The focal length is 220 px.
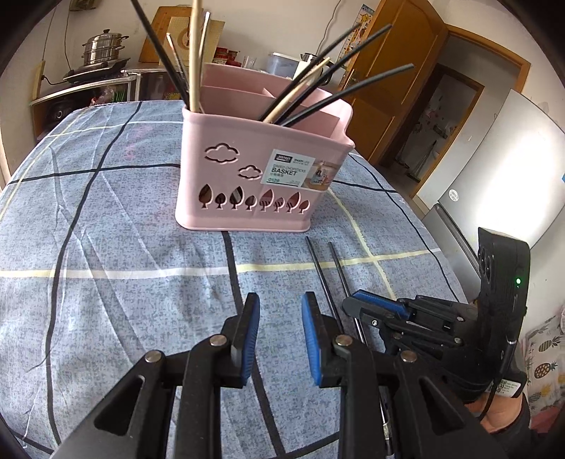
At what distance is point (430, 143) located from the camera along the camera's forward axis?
2.906 meters

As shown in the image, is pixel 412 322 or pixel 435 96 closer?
pixel 412 322

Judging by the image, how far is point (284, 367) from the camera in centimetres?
14.2

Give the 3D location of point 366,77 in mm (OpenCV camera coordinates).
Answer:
(558, -1065, 1014)

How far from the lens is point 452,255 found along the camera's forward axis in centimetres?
76.9

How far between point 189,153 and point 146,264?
0.095 meters

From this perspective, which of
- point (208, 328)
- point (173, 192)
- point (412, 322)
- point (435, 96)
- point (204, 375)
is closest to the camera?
point (204, 375)

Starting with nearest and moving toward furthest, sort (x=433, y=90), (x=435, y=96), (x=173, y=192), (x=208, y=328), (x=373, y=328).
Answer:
1. (x=208, y=328)
2. (x=373, y=328)
3. (x=173, y=192)
4. (x=433, y=90)
5. (x=435, y=96)

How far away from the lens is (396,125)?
147.0 centimetres

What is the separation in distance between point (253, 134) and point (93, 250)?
0.167 meters

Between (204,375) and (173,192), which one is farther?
(173,192)

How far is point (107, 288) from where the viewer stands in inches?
5.01

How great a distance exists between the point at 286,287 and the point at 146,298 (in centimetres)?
11.7

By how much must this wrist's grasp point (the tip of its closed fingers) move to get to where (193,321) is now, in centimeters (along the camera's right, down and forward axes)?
(-6.2, 2.2, 1.1)

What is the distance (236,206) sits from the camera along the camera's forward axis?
197 mm

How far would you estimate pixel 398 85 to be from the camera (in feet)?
3.671

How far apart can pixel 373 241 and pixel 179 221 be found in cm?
23.6

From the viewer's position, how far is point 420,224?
14.42 inches

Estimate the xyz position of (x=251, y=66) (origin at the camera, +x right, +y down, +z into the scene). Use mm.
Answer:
(-186, -1171, 1086)

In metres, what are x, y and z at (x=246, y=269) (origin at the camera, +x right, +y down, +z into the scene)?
(-0.028, 0.023, 0.185)

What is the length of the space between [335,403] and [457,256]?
983mm

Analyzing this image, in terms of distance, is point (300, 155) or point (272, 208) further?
point (272, 208)

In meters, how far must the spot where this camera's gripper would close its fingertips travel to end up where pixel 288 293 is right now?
0.055

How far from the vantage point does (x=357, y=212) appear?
30.3 cm

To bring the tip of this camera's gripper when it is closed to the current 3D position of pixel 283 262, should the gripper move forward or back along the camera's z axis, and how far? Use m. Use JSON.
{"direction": "forward", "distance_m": 0.074}

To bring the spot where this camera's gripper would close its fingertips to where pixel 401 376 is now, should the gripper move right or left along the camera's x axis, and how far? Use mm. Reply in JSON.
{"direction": "right", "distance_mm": 43}

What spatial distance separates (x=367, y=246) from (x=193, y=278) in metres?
0.208
